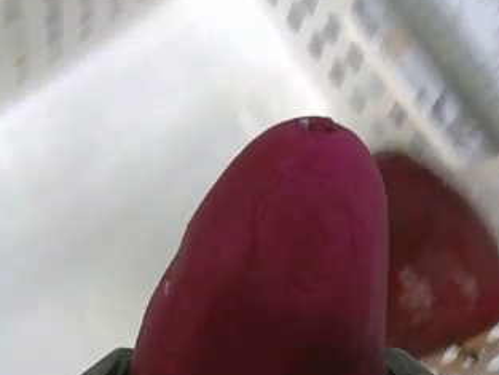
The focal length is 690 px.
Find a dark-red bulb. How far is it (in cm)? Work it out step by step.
Position in the image: (440, 272)
Edge pixels: (440, 177), (449, 345)
Size in pixels = √((449 − 440)² + (345 − 177)²) = 168 px
Physical size ≈ 6.3 cm
Distance = focal length × physical size / size in pixels = 690 × 6.3 / 168 = 25.9 cm
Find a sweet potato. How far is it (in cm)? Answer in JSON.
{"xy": [281, 367], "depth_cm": 10.7}
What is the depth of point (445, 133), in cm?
27.3
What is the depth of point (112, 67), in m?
0.291
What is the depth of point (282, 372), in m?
0.107
